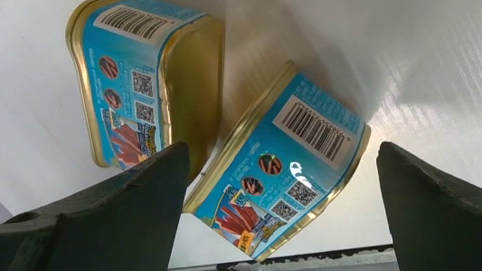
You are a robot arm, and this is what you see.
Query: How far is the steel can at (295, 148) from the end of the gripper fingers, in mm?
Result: 11 millimeters
